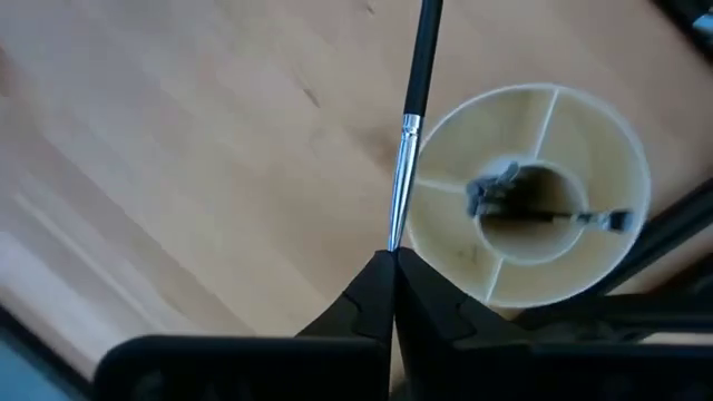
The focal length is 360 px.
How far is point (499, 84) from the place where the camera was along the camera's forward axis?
0.292 meters

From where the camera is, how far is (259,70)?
1.070 feet

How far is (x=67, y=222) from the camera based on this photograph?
407 millimetres

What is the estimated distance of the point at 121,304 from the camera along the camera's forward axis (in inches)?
16.54

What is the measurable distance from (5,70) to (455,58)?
45.8 cm

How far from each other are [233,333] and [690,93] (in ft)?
1.545

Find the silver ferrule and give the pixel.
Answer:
(397,212)

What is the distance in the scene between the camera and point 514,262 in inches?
9.21

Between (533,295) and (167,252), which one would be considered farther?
(167,252)

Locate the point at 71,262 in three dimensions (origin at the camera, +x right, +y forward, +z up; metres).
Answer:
(-0.339, 0.419, -0.069)

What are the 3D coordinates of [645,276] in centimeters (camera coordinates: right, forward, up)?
(24.4, 30.5, -6.2)

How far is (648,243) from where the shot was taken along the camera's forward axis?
0.293m

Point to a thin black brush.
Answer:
[407,133]

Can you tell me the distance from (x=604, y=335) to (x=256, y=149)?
0.331 metres

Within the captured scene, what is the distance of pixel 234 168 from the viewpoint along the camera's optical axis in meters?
0.353

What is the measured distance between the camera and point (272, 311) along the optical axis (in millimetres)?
384

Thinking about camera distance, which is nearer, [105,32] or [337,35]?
[337,35]

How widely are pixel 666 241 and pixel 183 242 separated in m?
0.450

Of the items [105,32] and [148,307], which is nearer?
[105,32]
